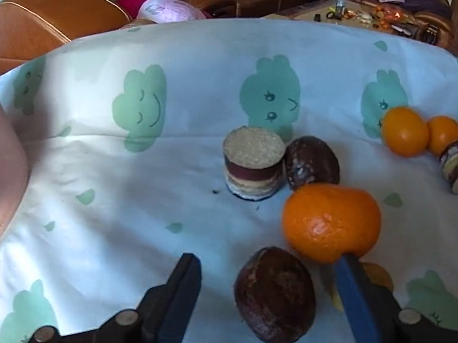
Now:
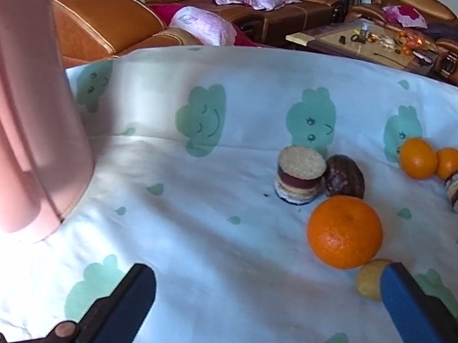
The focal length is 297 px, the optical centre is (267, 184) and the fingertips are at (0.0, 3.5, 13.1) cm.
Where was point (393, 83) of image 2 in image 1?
[368, 44]
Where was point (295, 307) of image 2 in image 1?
[251, 341]
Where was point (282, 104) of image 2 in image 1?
[233, 79]
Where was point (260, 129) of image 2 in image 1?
[209, 111]
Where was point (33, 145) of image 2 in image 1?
out of view
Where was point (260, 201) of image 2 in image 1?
[208, 200]
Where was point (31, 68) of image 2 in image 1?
out of view
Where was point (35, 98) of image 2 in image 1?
out of view
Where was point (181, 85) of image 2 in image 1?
[115, 71]
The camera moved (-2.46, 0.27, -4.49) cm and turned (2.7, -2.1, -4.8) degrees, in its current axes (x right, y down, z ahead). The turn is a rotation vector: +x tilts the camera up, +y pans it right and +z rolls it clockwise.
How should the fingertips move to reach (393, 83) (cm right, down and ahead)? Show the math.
Same point in image 1: (368, 44)
Lens distortion: too large to triangulate
Depth by eye ≈ 26.5 cm
Right of the camera ≈ 12.6 cm
Down from the camera ≈ -10.2 cm
From the fingertips = (right, down, depth) − fingertips = (12.6, -10.2, 26.5) − (0.0, 3.5, 13.1) = (12.6, -13.7, 13.4) cm
Between the fingers? no
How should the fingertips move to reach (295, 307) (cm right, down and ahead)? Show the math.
Same point in image 1: (251, 341)
Lens distortion: too large to triangulate
Depth by eye ≈ 15.9 cm
Right of the camera ≈ 1.6 cm
Down from the camera ≈ 7.0 cm
From the fingertips = (right, down, depth) − fingertips = (1.6, 7.0, 15.9) − (0.0, 3.5, 13.1) = (1.6, 3.5, 2.8) cm
Between the fingers? no
